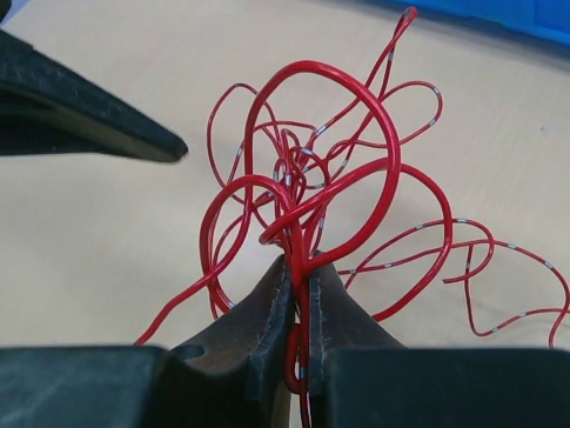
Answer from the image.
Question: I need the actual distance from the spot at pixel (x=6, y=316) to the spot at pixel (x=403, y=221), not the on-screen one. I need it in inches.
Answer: Best guess: 11.1 in.

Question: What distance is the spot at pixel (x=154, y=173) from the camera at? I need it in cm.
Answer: It's 35.8 cm away.

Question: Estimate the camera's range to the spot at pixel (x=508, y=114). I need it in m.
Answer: Approximately 0.271 m.

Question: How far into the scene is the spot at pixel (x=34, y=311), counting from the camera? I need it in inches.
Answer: 13.1 in, roughly.

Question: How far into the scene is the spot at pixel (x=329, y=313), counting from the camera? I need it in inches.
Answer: Roughly 3.7 in from the viewpoint.

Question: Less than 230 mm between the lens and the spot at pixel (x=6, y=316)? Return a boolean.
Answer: false

